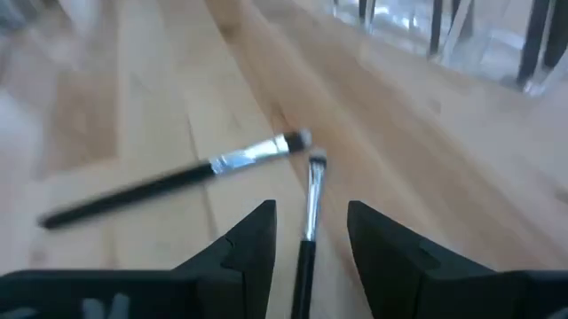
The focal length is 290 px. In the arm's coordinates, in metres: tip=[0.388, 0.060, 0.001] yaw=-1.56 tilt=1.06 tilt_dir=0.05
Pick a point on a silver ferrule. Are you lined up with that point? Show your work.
Silver ferrule: at (311, 221)
Spot straight below the gripper: (312, 234)
Gap right in the image ~ -0.001 m
Gap up in the image ~ 0.006 m
Image right, in the arm's axes = (cos(yaw), sin(yaw)) = (cos(-1.56), sin(-1.56)) = (0.011, -1.000)
Image up, in the arm's axes = (-sin(yaw), cos(yaw)) = (1.000, 0.011)
Move = gap right * image right + gap up * image up = -0.001 * (0.011, -1.000) + 0.006 * (1.000, 0.011) = (0.006, 0.001) m
New position = tip + move = (0.388, 0.060) + (0.006, 0.001) = (0.394, 0.061) m
Distance to move = sqrt(0.006**2 + 0.001**2) = 0.006 m
Lined up (within 0.02 m)? 0.006 < 0.02, so yes
